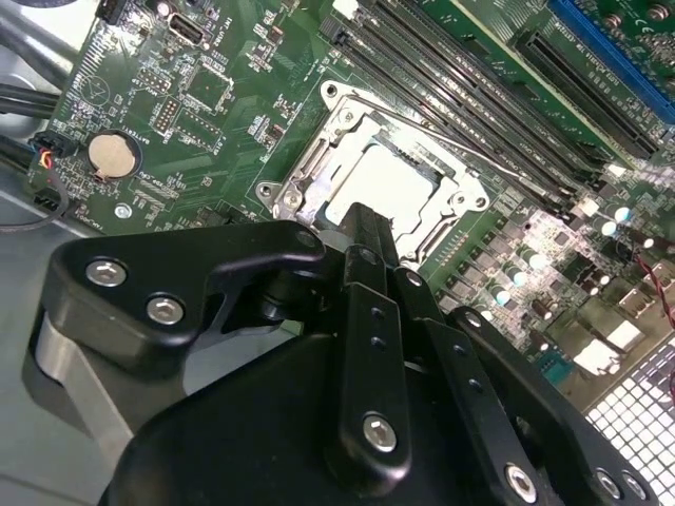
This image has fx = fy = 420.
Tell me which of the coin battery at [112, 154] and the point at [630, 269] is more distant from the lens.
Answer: the point at [630, 269]
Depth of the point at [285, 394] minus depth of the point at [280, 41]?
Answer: -0.111 m
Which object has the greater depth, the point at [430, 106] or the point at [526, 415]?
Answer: the point at [430, 106]
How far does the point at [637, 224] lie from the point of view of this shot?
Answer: 0.231 m
